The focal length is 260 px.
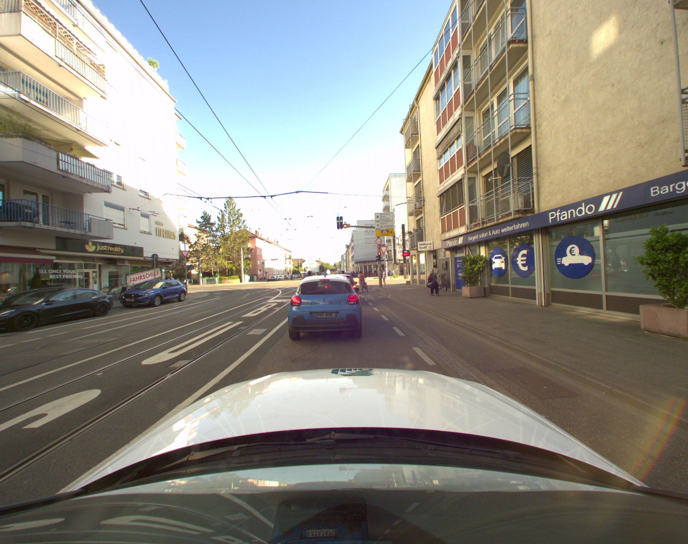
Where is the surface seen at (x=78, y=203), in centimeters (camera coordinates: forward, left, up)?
(1529, 1603, 393)

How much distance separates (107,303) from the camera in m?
12.2

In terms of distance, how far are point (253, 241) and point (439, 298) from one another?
216ft

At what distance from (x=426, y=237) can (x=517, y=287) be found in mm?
9814

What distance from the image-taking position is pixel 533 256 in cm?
873

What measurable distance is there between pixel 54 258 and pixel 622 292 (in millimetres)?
22168

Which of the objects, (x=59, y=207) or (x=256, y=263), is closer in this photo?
(x=59, y=207)

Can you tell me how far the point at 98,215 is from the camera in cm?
1625

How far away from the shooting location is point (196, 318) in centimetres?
959

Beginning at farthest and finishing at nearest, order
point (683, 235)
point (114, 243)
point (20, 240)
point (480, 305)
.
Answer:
point (114, 243), point (20, 240), point (480, 305), point (683, 235)

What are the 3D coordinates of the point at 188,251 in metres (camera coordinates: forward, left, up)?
(24.38, 15.16, 1.75)

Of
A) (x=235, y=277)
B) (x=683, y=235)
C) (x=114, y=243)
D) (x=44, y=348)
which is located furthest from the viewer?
(x=235, y=277)

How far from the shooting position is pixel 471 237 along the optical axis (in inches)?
456

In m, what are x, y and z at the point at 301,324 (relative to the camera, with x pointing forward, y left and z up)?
(5.63, 1.03, -1.16)

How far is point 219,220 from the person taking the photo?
58936 mm

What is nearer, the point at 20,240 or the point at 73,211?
the point at 20,240

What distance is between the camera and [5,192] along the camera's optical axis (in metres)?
12.9

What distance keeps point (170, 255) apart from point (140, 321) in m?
16.5

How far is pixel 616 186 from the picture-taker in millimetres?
6000

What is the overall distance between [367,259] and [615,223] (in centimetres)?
6597

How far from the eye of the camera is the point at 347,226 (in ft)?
76.0

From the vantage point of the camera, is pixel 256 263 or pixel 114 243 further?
pixel 256 263

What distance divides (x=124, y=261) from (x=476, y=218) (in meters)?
23.0
